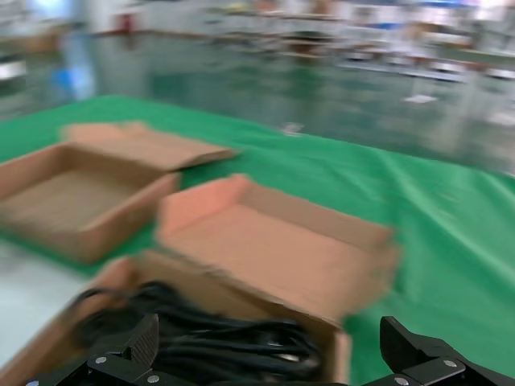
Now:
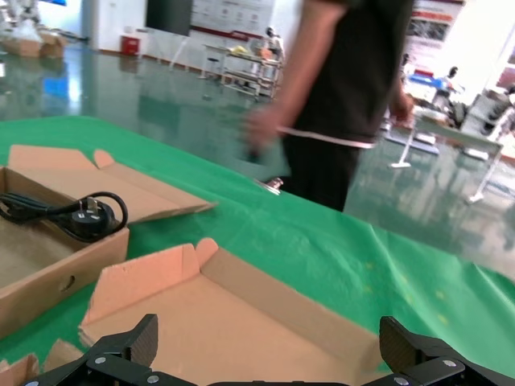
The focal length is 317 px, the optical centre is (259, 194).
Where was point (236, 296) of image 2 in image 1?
[269, 214]
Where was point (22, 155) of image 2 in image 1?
[74, 131]
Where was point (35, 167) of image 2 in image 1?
[86, 140]
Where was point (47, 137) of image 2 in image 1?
[84, 117]
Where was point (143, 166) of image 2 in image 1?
[171, 129]
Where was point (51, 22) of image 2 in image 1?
[46, 12]
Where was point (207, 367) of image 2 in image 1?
[254, 257]
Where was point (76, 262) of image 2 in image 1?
[141, 199]
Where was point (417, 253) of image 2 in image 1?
[425, 167]
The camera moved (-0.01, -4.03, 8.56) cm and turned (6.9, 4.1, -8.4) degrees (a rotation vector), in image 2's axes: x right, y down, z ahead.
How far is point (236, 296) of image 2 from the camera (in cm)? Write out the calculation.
Match in image 1: (269, 214)
Lens distortion: small
Without the rotation = (269, 214) rotated by (-6.9, -4.1, 8.4) degrees = (240, 252)
Disparity in y = 252 − 296 = -44 px
Pixels from centre = 252 − 194 = 58 px
Depth = (focal length × move down − pixels from centre × move ahead) / disparity = (317 × (-4.03) − 58 × 8.56) / (-44) = (-1277.51 − 496.48) / (-44) = -1773.99 / (-44) = 40.3 cm
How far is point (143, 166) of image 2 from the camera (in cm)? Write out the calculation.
Match in image 1: (171, 129)
Lens distortion: small
Without the rotation = (171, 129) rotated by (-6.9, -4.1, 8.4) degrees = (156, 153)
Disparity in x = 156 − 143 = 13 px
Pixels from centre = 156 − 259 = -103 px
Depth = (focal length × move right − pixels from centre × move ahead) / disparity = (317 × (-0.01) − (-103) × 8.56) / 13 = (-3.17 − (-881.68)) / 13 = 878.51 / 13 = 67.6 cm
